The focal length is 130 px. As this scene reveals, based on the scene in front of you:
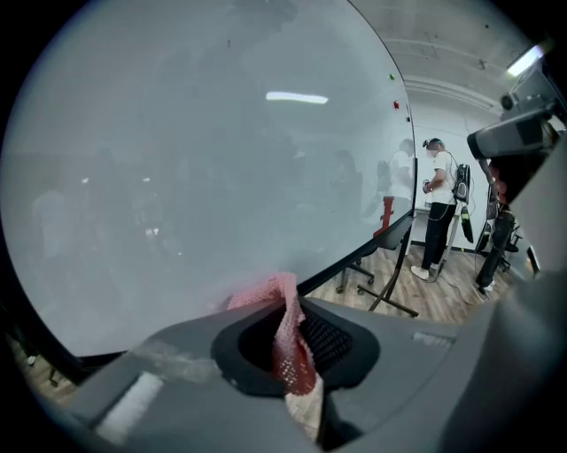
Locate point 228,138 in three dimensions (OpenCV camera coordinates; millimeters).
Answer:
(-36, -55, 70)

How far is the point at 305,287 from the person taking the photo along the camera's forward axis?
14.6 cm

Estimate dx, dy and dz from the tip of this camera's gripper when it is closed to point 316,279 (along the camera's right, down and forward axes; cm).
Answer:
(3.0, 1.0, 4.7)

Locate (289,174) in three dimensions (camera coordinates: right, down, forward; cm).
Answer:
(0.2, -4.2, 10.1)

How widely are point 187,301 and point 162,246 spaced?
45 millimetres

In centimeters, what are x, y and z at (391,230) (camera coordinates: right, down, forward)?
(29.1, 0.7, 31.4)

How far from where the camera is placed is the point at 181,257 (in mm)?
70

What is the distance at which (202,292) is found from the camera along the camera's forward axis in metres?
0.083

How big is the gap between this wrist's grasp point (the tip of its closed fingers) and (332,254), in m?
0.079

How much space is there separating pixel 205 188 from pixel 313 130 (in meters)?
0.102

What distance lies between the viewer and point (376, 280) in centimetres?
125.2

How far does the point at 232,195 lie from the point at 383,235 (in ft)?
1.098

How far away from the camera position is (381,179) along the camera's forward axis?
0.213m

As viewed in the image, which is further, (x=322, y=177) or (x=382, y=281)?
(x=382, y=281)

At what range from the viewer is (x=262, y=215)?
0.097m

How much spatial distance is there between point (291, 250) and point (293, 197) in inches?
1.92

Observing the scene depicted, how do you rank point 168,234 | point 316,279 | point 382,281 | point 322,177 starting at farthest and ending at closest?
point 382,281
point 316,279
point 322,177
point 168,234

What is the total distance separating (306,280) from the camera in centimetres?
14.8

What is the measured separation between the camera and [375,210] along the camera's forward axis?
0.222 m

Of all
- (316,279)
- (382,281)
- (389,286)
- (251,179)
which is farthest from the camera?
(382,281)

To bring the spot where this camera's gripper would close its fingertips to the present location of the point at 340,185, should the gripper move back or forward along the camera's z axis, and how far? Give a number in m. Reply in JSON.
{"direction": "forward", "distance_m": 0.032}

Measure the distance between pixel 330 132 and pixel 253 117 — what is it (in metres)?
0.081

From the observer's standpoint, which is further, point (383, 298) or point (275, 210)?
point (383, 298)

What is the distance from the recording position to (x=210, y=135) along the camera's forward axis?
0.063m

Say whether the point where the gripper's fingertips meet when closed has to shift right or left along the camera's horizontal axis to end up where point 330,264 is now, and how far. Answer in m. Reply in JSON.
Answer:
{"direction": "right", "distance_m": 0.050}

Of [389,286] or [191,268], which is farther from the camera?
[389,286]
